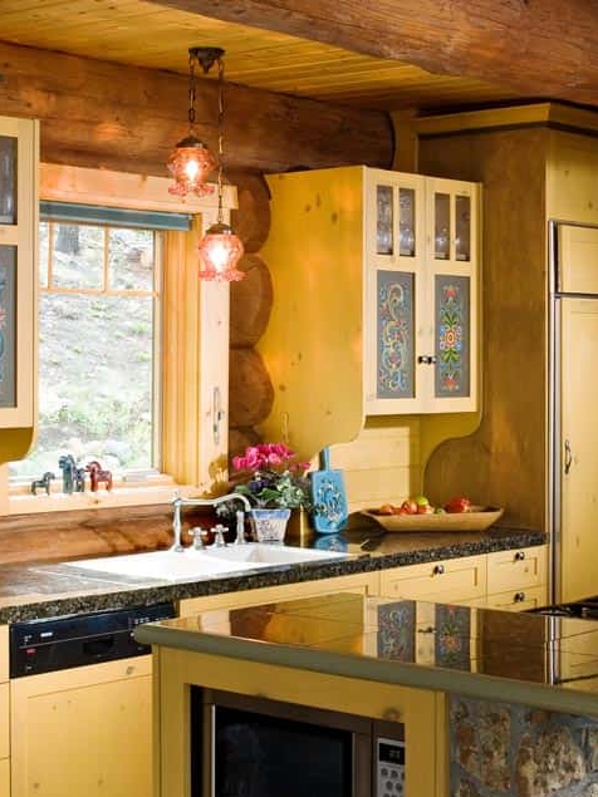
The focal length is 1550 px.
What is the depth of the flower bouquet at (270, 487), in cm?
559.4
